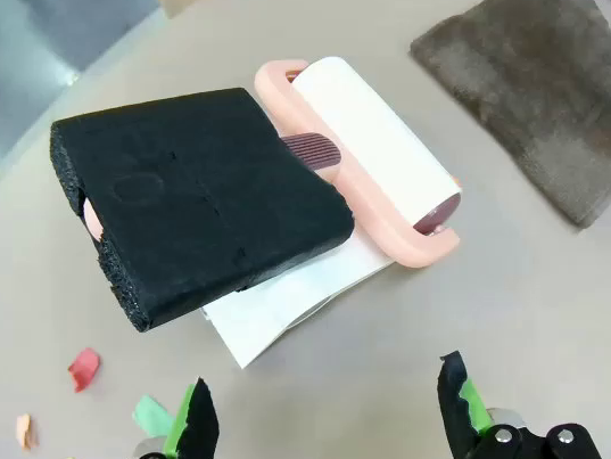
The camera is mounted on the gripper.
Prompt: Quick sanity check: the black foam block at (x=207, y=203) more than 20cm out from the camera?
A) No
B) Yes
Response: A) No

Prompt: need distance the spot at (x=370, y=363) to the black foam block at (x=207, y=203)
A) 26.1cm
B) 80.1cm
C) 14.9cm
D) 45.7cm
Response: C) 14.9cm

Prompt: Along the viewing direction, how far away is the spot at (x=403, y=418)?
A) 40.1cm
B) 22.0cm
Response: B) 22.0cm

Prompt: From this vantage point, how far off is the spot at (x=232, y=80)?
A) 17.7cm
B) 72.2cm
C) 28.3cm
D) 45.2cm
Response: C) 28.3cm

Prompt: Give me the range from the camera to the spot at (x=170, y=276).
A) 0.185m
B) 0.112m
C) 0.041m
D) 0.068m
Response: B) 0.112m

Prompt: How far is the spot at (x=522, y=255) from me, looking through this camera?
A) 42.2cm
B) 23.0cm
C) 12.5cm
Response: B) 23.0cm

